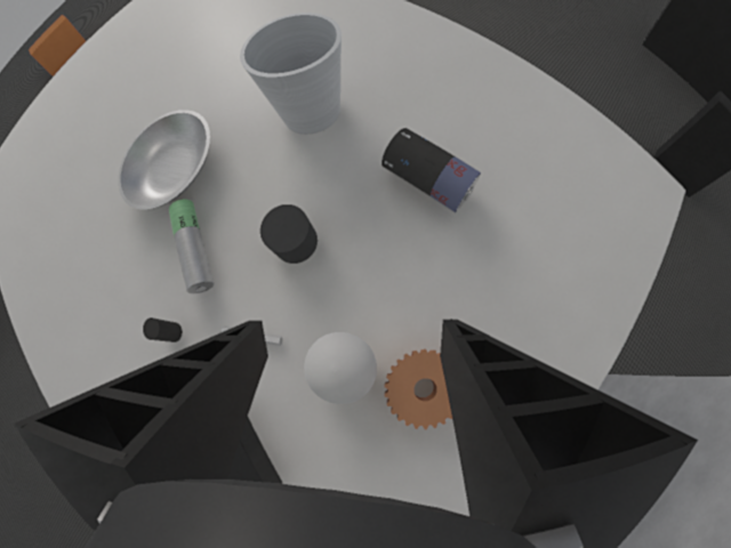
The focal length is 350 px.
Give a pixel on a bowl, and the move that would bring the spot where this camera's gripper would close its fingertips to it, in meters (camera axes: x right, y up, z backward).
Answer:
[163, 159], offset (-0.175, 0.124, -0.149)

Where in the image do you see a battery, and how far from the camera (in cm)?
(430, 168), 21.5 cm

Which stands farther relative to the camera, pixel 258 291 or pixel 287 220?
pixel 258 291

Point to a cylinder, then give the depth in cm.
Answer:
(289, 233), 21.4 cm

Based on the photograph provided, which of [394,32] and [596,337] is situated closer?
[596,337]

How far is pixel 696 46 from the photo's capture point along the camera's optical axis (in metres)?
0.901

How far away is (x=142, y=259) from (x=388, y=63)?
27.2cm

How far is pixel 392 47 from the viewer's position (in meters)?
0.281

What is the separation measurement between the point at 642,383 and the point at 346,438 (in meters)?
0.725

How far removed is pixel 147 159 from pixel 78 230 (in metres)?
0.106

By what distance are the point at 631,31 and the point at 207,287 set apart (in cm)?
226.4

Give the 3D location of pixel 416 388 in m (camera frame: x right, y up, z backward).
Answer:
(0.032, -0.074, -0.215)

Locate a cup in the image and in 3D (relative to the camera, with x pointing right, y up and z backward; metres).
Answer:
[292, 50], at (-0.056, 0.171, -0.228)

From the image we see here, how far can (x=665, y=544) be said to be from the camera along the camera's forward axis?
0.248 metres

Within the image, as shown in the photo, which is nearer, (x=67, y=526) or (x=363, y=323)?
(x=363, y=323)

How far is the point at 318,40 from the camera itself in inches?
8.59

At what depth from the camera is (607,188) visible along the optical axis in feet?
0.774

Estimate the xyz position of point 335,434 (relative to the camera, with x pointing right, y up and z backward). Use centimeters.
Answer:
(-2.0, -10.4, -21.2)

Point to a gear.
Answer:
(404,393)

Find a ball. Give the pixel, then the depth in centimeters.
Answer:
[340,368], 18.0 centimeters

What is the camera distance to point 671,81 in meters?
1.105

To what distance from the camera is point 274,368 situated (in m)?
0.224

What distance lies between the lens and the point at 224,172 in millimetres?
261
